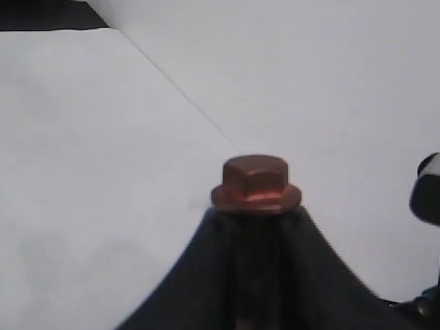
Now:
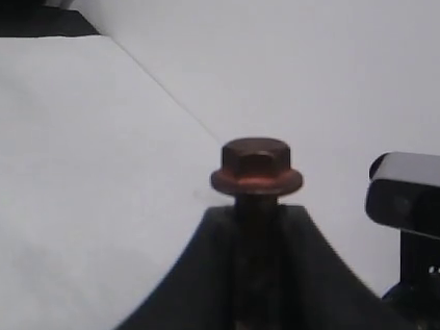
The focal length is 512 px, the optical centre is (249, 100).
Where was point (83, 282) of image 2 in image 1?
[95, 289]
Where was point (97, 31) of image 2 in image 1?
[105, 24]
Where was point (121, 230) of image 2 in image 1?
[132, 234]
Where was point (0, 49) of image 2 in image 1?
[9, 43]
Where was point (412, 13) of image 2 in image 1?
[432, 19]
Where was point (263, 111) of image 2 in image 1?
[274, 112]
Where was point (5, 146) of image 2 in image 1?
[16, 146]
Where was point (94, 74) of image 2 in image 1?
[102, 69]
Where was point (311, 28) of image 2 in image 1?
[327, 30]
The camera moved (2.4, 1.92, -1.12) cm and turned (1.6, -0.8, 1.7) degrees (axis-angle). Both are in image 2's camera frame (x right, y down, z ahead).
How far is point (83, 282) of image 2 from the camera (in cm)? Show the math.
Same point in image 1: (95, 289)
Lens distortion: small
Without the rotation = (95, 289) rotated by (-1.6, 0.8, -1.7) degrees = (107, 309)
Parallax in y = 309 - 282 = 27 px
Pixels from centre = 309 - 100 = 209 px
Depth = (focal length * move down - pixels from centre * move ahead) / parallax = (512 * 1.92 - 209 * (-1.12)) / 27 = (983.04 - (-234.08)) / 27 = 1217.12 / 27 = 45.1 cm
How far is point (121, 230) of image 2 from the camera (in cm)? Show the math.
Same point in image 1: (132, 234)
Lens distortion: small
Without the rotation = (132, 234) rotated by (-1.6, 0.8, -1.7) degrees = (143, 252)
Parallax in x = 143 - 121 = 22 px
Pixels from centre = 143 - 249 = -106 px
Depth = (focal length * move right - pixels from centre * move ahead) / parallax = (512 * 2.4 - (-106) * (-1.12)) / 22 = (1228.8 - 118.72) / 22 = 1110.08 / 22 = 50.5 cm
